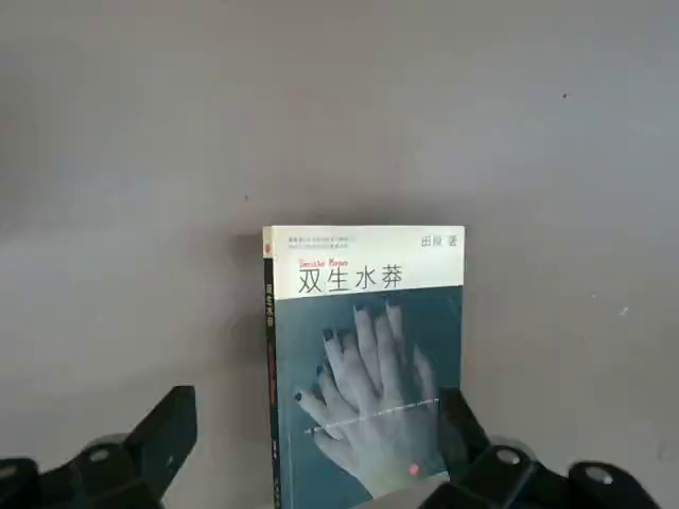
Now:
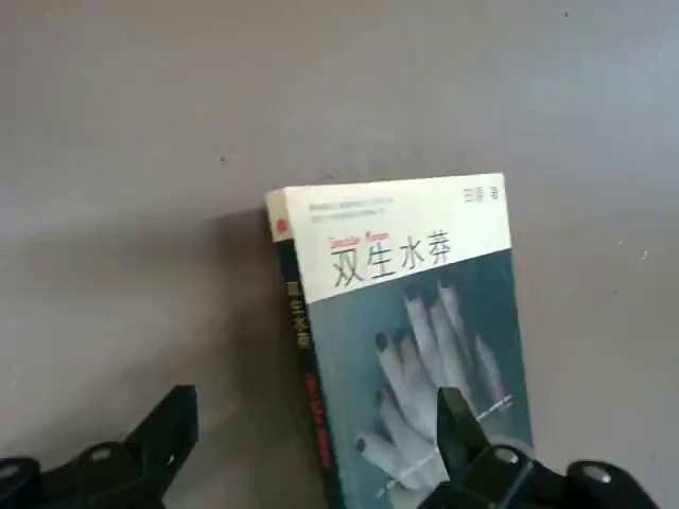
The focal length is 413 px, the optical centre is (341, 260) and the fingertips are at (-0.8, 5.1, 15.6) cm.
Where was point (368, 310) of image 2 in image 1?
[322, 311]
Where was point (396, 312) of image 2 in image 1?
[344, 316]
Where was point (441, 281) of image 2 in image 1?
[389, 301]
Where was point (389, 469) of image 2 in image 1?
[318, 419]
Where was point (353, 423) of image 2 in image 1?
[296, 381]
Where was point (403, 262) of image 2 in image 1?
[357, 283]
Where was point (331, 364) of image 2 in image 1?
[286, 340]
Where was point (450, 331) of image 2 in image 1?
[391, 338]
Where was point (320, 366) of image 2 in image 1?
[277, 340]
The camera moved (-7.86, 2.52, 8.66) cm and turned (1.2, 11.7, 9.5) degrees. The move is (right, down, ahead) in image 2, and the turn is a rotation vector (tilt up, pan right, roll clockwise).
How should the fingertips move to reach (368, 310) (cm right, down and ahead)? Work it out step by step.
In image 1: (322, 311)
Lens distortion: small
With the camera's turn undone = (322, 311) rotated by (-1.2, -11.7, -9.5) degrees = (246, 331)
Parallax in x = 246 − 368 = -122 px
Pixels from centre = 246 − 341 = -95 px
Depth = (focal length × move right − pixels from centre × move ahead) ÷ parallax = (413 × (-7.86) − (-95) × 8.66) ÷ (-122) = (-3246.18 − (-822.7)) ÷ (-122) = -2423.48 ÷ (-122) = 19.9 cm
Right of the camera = (x − centre x) × depth ÷ focal length = (368 − 341) × 19.9 ÷ 413 = 1.3 cm
Down from the camera = (y − centre y) × depth ÷ focal length = (310 − 260) × 19.9 ÷ 413 = 2.4 cm
From the fingertips = (right, down, depth) − fingertips = (1.3, 2.4, 19.9) − (-0.8, 5.1, 15.6) = (2.1, -2.7, 4.3) cm
If I closed now, would that point be between the fingertips? no
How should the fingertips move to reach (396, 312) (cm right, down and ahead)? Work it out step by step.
In image 1: (344, 316)
Lens distortion: small
With the camera's turn undone = (344, 316) rotated by (-1.2, -11.7, -9.5) degrees = (269, 332)
Parallax in x = 269 − 396 = -127 px
Pixels from centre = 269 − 341 = -72 px
Depth = (focal length × move right − pixels from centre × move ahead) ÷ parallax = (413 × (-7.86) − (-72) × 8.66) ÷ (-127) = (-3246.18 − (-623.52)) ÷ (-127) = -2622.66 ÷ (-127) = 20.7 cm
Right of the camera = (x − centre x) × depth ÷ focal length = (396 − 341) × 20.7 ÷ 413 = 2.8 cm
Down from the camera = (y − centre y) × depth ÷ focal length = (312 − 260) × 20.7 ÷ 413 = 2.6 cm
From the fingertips = (right, down, depth) − fingertips = (2.8, 2.6, 20.7) − (-0.8, 5.1, 15.6) = (3.6, -2.5, 5.1) cm
If I closed now, would that point be between the fingertips? no
